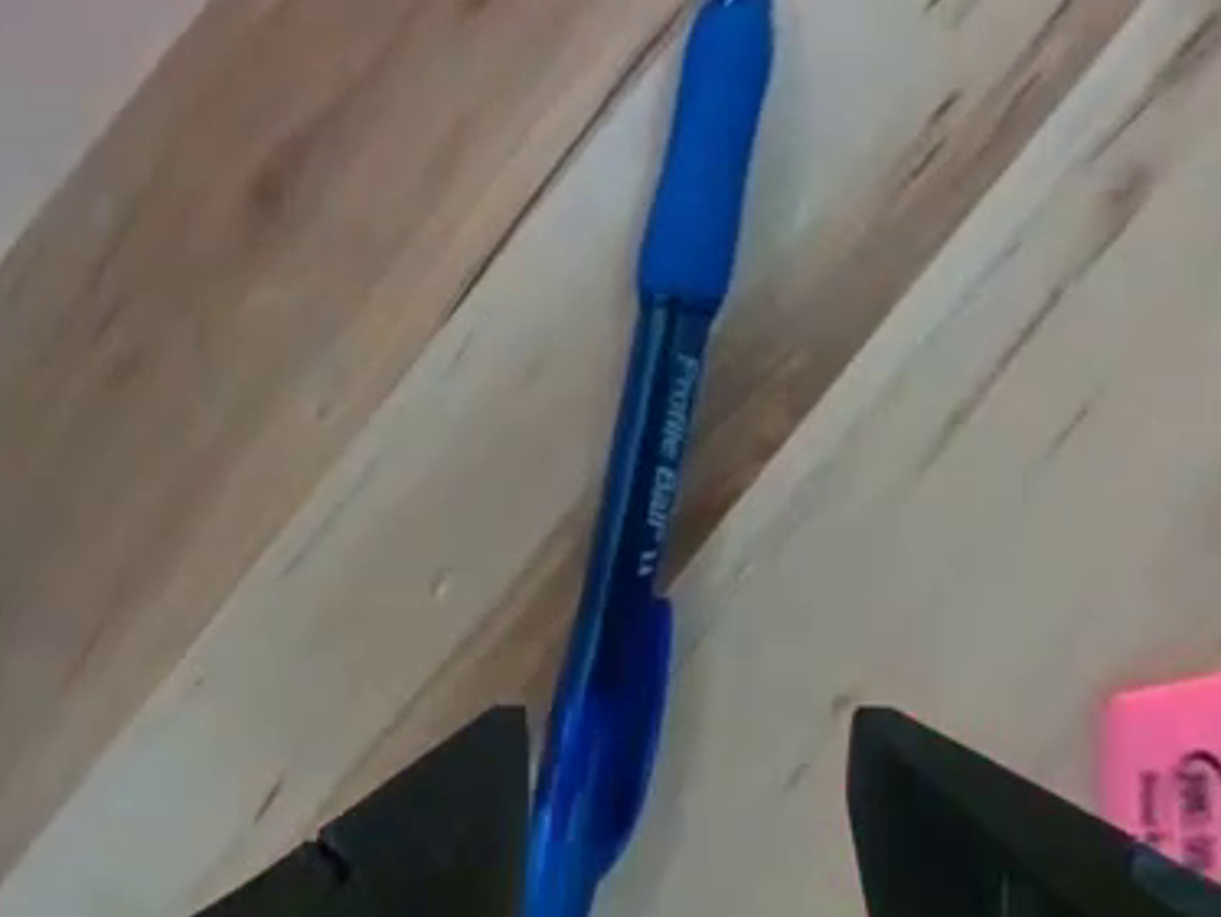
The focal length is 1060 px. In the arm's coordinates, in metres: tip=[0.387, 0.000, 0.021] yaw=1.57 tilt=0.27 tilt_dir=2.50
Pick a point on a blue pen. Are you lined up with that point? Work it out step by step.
Blue pen: pixel (615, 670)
Spot straight below the gripper: (650, 692)
Gap right in the picture ≈ -0.005 m
Gap up in the picture ≈ 0.003 m
Picture right, in the arm's axes = (cos(yaw), sin(yaw)) = (cos(1.57), sin(1.57)) = (0.001, 1.000)
Picture up, in the arm's axes = (-sin(yaw), cos(yaw)) = (-1.000, 0.001)
Move = gap right * picture right + gap up * picture up = -0.005 * (0.001, 1.000) + 0.003 * (-1.000, 0.001) = (-0.003, -0.005) m
New position = tip + move = (0.387, 0.000) + (-0.003, -0.005) = (0.384, -0.005) m
Length of the move = sqrt((-0.003)^2 + (-0.005)^2) = 0.006 m
Lined up (within 0.02 m)? 0.006 < 0.02, so yes
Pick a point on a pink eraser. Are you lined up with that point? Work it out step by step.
Pink eraser: pixel (1173, 735)
Spot straight below the gripper: (650, 692)
Gap right in the picture ≈ 0.079 m
Gap up in the picture ≈ -0.011 m
Picture right, in the arm's axes = (cos(yaw), sin(yaw)) = (cos(1.57), sin(1.57)) = (0.001, 1.000)
Picture up, in the arm's axes = (-sin(yaw), cos(yaw)) = (-1.000, 0.001)
Move = gap right * picture right + gap up * picture up = 0.079 * (0.001, 1.000) + (-0.011) * (-1.000, 0.001) = (0.011, 0.079) m
New position = tip + move = (0.387, 0.000) + (0.011, 0.079) = (0.398, 0.079) m
Length of the move = sqrt(0.011^2 + 0.079^2) = 0.080 m
Lined up (within 0.02 m)? 0.080 >= 0.02, so no
